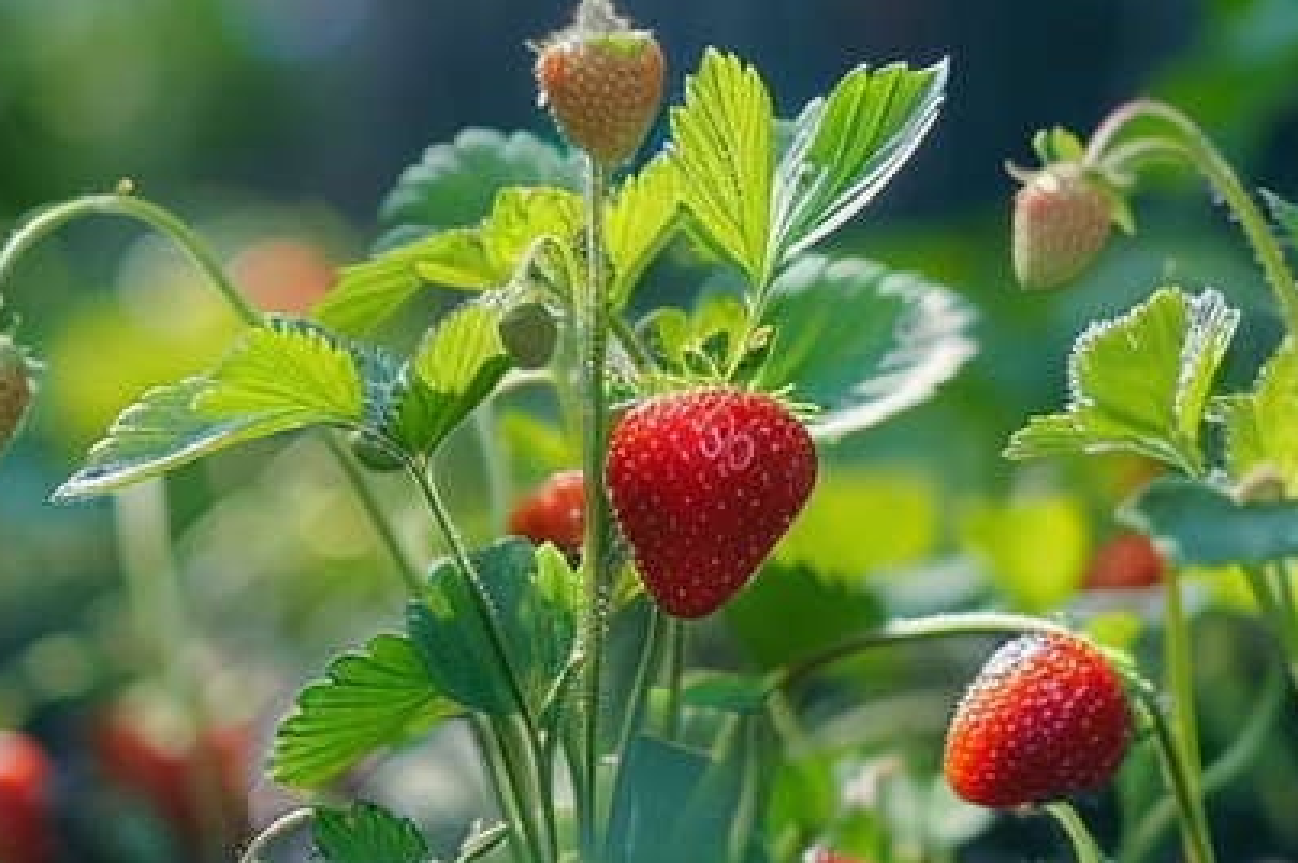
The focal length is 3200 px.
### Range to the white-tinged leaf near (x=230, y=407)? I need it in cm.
Approximately 40.0 cm.

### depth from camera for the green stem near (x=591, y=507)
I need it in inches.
Approximately 16.2 in.

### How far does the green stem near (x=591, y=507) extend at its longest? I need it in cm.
Approximately 9.0 cm.

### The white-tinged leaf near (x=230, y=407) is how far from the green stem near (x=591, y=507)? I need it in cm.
Approximately 5.0 cm.

